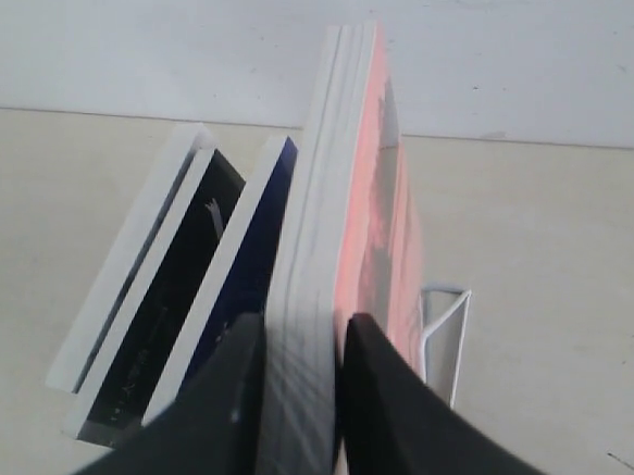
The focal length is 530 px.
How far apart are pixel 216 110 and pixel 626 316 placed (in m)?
0.415

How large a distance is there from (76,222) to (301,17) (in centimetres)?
34.3

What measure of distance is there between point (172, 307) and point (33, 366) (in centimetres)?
33.6

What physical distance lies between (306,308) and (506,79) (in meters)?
0.356

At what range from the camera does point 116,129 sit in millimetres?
638

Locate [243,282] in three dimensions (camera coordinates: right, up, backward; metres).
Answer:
(-0.033, -0.020, -0.243)

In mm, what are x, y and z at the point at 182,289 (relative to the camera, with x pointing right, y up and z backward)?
(-65, -25, -257)

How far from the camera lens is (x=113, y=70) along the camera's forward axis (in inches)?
21.89

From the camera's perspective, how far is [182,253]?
0.833 feet

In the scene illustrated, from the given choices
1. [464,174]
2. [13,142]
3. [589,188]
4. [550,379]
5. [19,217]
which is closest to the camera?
[550,379]

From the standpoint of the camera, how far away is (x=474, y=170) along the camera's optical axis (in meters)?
0.467

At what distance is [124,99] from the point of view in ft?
1.978

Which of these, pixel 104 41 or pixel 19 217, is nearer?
pixel 104 41

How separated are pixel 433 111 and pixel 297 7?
147 millimetres

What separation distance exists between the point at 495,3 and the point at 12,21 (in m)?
0.468

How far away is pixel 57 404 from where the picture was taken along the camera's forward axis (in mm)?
483

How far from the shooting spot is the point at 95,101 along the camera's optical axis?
2.068 feet

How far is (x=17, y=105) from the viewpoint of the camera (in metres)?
0.707

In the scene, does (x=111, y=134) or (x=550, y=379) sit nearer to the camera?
(x=550, y=379)

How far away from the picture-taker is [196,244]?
26.2 cm

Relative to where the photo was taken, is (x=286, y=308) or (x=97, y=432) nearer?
(x=286, y=308)

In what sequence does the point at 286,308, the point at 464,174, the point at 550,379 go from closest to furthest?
the point at 286,308, the point at 550,379, the point at 464,174

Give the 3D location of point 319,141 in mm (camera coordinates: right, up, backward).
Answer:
(1, 24, -132)
